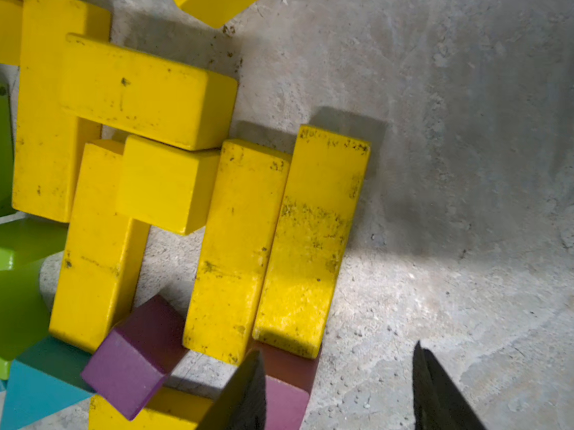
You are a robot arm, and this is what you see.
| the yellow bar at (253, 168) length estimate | 92 millimetres |
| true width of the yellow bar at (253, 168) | 30 millimetres |
